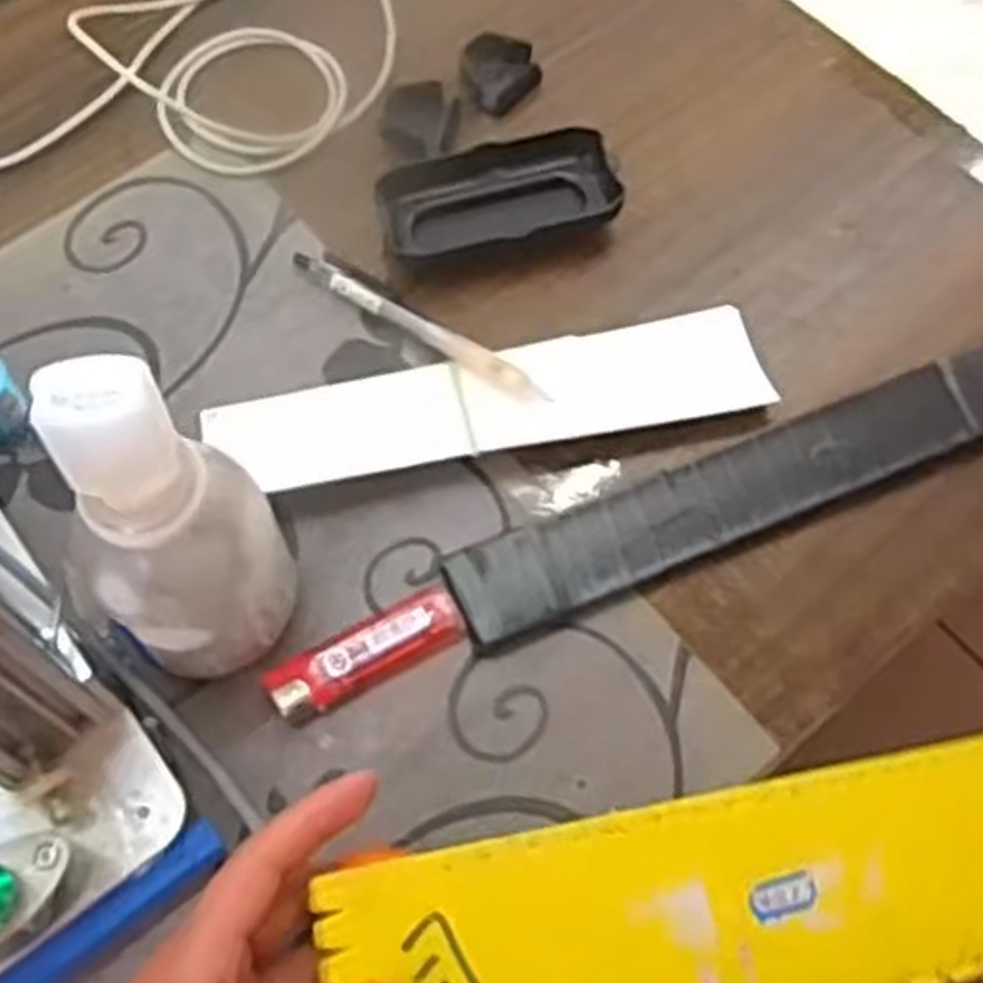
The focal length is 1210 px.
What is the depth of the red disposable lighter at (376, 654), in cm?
48.2
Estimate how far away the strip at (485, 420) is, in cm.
52.5
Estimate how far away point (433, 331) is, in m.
0.54
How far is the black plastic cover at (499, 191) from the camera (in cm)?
57.8
